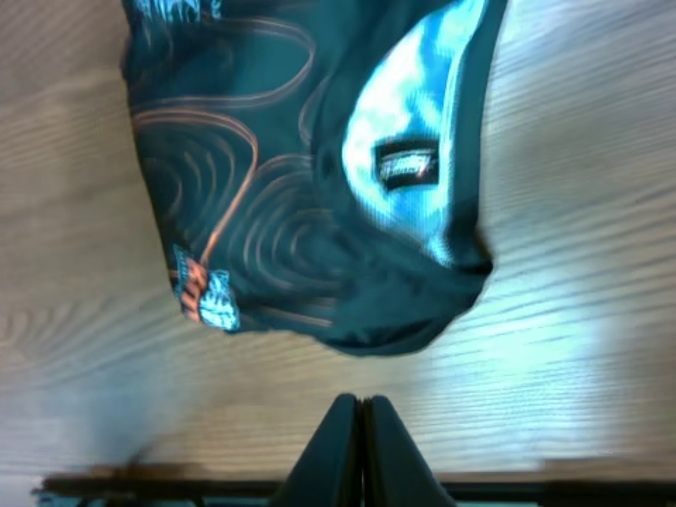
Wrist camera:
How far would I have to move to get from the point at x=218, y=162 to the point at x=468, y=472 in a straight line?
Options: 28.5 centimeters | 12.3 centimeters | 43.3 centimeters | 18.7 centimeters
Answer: 28.5 centimeters
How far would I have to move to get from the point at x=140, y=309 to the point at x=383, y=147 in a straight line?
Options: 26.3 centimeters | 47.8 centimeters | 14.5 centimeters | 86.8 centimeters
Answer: 26.3 centimeters
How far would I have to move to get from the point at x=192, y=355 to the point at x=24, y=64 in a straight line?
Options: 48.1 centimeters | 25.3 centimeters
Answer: 25.3 centimeters
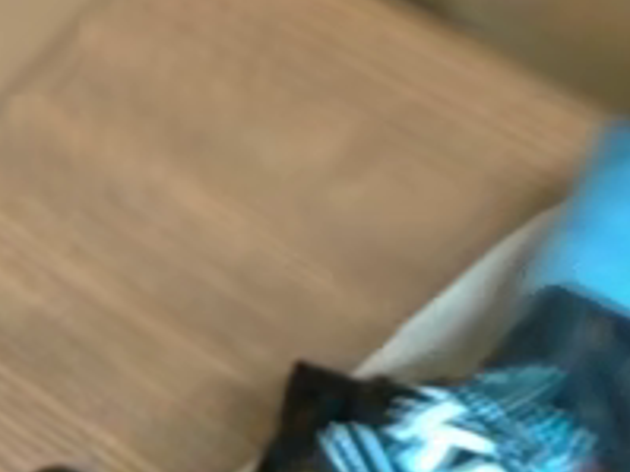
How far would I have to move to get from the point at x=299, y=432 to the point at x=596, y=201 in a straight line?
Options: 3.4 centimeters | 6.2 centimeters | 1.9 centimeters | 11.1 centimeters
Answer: 11.1 centimeters
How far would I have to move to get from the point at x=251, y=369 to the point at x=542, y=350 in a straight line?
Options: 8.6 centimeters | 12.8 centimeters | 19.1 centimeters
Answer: 12.8 centimeters
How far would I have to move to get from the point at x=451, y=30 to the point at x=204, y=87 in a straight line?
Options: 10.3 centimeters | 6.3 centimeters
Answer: 10.3 centimeters
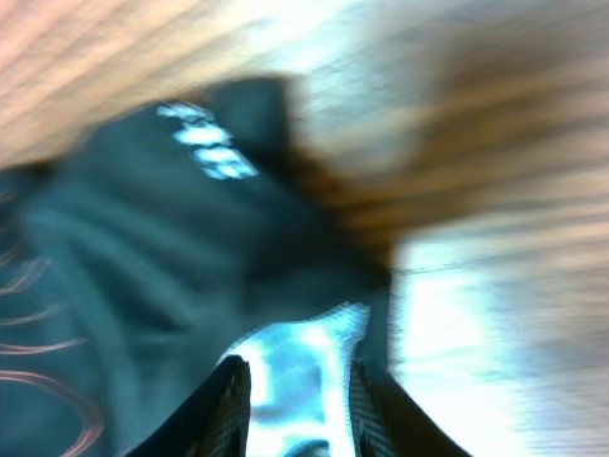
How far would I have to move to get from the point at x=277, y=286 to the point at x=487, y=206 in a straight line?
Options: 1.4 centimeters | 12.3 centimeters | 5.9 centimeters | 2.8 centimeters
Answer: 5.9 centimeters
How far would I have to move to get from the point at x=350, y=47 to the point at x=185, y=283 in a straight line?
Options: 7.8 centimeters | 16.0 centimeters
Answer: 7.8 centimeters
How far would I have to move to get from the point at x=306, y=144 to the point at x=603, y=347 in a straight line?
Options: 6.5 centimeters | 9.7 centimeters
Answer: 9.7 centimeters
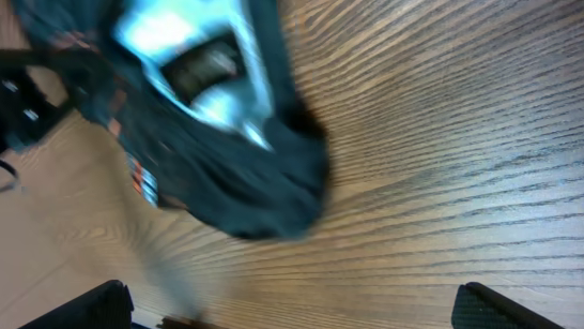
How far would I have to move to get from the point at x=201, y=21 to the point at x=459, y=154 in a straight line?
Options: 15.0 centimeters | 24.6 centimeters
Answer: 15.0 centimeters
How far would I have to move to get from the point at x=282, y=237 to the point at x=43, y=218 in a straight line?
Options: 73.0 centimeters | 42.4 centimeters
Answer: 73.0 centimeters
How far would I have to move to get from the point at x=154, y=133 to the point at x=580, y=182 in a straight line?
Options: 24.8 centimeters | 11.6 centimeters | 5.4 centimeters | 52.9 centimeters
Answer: 24.8 centimeters
